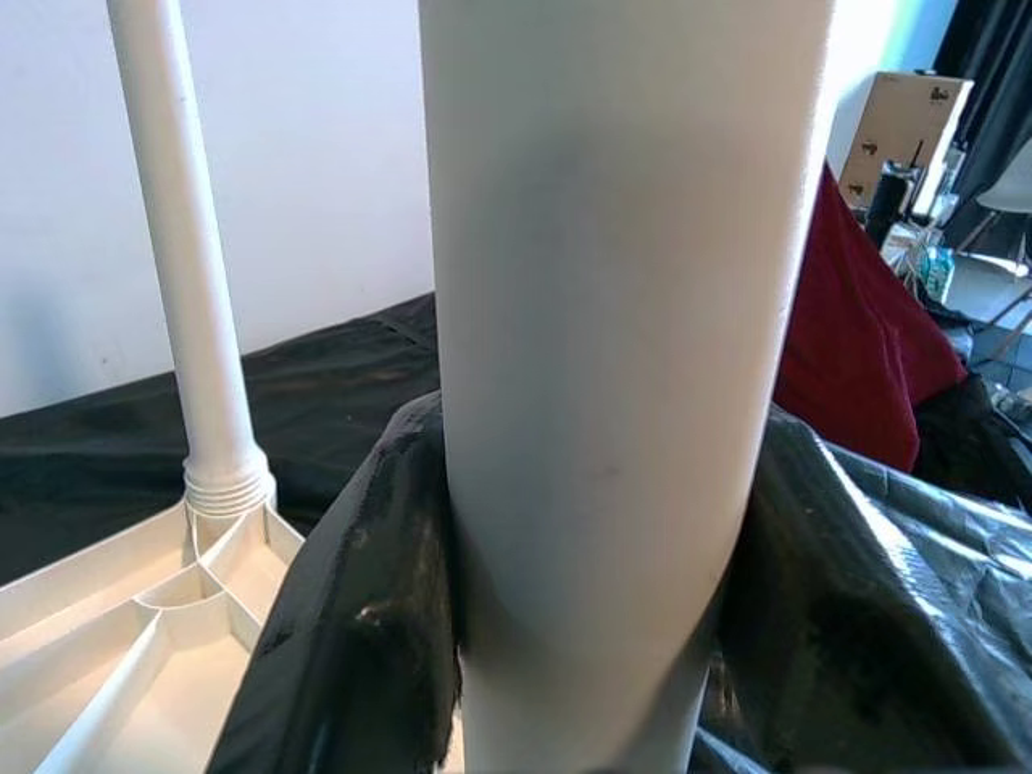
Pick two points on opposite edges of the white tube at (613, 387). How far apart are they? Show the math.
Real size ≈ 3.2 cm
Edge pixels: (442, 387), (771, 387)
Apparent size = 771 − 442 = 329 px
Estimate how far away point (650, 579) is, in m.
0.06
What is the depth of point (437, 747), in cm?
6.3
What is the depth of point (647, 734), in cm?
7.5
